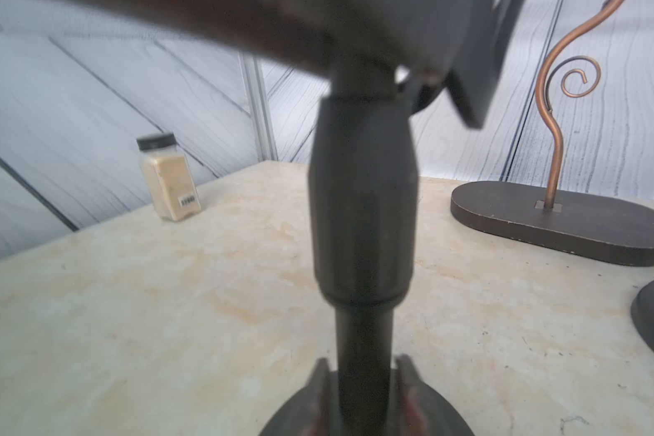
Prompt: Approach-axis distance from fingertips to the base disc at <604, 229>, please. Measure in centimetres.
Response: 17.3 cm.

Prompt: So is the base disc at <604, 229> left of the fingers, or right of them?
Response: Right.

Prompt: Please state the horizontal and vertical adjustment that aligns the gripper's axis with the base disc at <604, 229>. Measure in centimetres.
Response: Right 23.2 cm / down 5.5 cm.

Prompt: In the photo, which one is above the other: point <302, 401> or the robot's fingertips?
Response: The robot's fingertips.

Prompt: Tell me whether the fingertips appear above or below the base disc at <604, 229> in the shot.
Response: Below.

